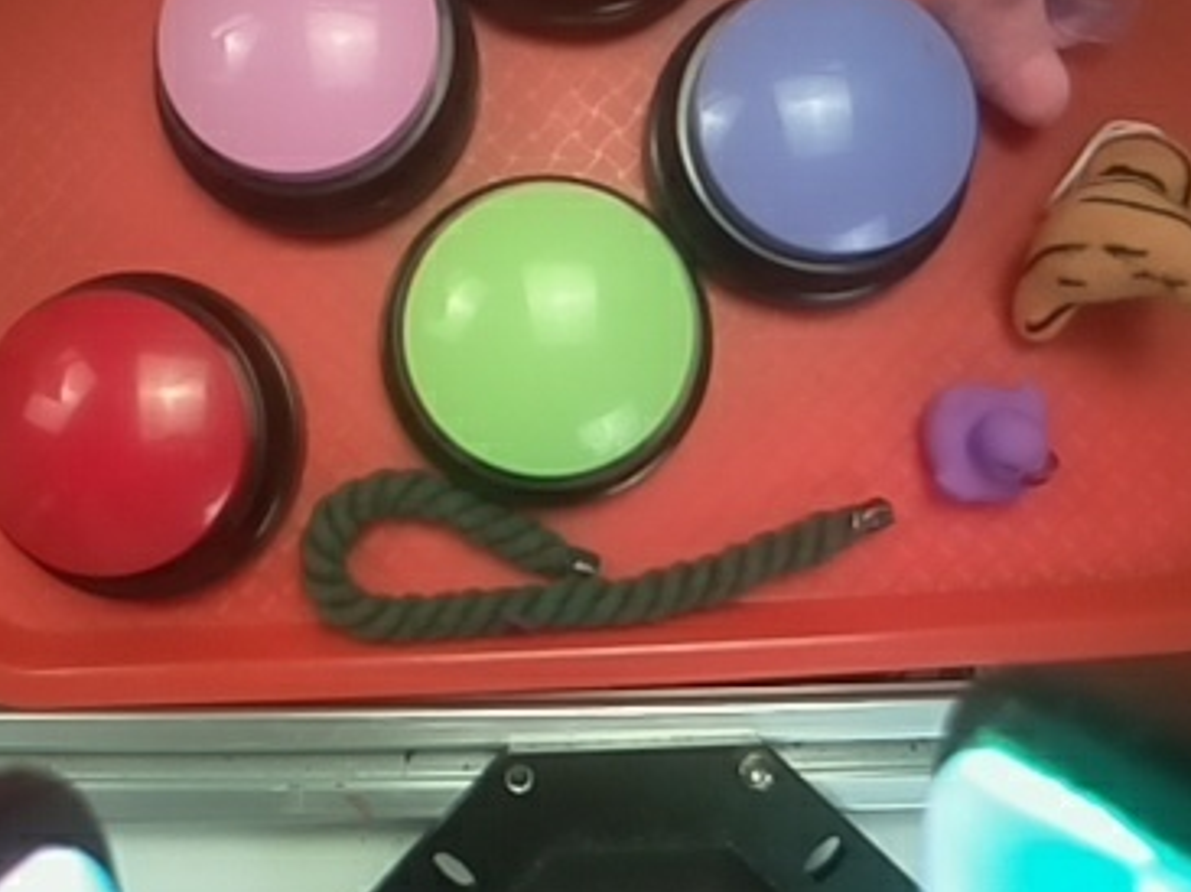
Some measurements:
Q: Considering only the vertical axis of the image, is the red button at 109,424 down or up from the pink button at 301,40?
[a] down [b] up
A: [a] down
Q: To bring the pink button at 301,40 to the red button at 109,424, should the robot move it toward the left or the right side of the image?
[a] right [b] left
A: [b] left
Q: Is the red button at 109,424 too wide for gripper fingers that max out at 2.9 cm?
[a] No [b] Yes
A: [b] Yes
